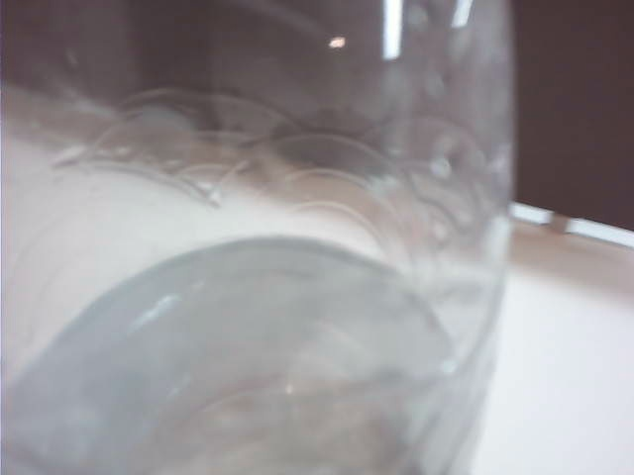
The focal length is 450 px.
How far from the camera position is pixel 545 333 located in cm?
31.7

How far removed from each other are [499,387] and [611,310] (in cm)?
14.1

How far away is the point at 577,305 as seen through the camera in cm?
34.8

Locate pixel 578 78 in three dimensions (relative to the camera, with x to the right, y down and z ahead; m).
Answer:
(0.209, -0.129, 0.371)

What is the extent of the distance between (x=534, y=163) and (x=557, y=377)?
214 millimetres

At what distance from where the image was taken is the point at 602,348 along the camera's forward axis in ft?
1.007

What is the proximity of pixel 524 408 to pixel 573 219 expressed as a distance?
0.253 m

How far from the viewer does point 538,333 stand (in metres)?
0.317

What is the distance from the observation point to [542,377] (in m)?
0.280

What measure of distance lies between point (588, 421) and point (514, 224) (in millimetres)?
250

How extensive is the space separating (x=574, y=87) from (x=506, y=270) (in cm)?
16.2

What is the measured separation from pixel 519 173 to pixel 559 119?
0.059 m

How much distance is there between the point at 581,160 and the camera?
0.401 m

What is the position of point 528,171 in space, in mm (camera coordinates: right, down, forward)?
(194, -61, 426)

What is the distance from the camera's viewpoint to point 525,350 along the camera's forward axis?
0.986 ft

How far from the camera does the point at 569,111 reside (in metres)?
0.385

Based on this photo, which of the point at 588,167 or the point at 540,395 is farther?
the point at 588,167

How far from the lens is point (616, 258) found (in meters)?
0.417

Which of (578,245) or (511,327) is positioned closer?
(511,327)

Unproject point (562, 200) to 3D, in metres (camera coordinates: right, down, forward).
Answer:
(0.225, -0.034, 0.425)
